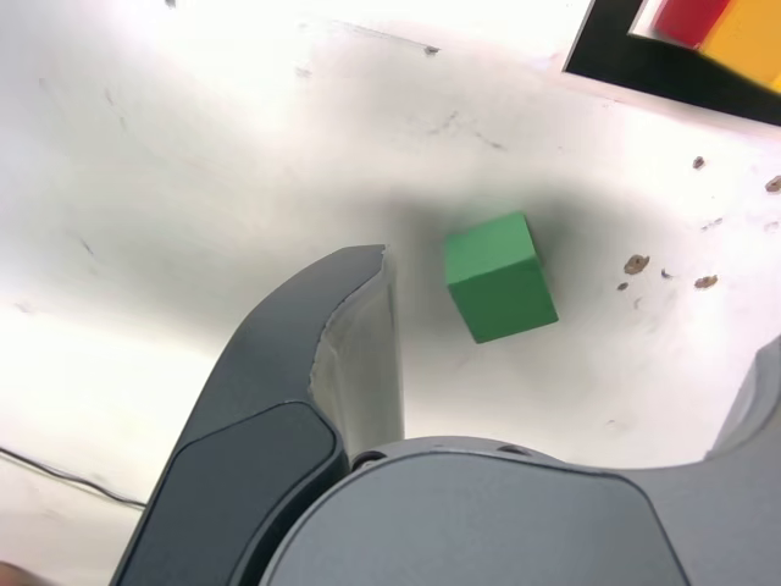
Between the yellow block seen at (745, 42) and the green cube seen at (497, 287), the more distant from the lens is the green cube.
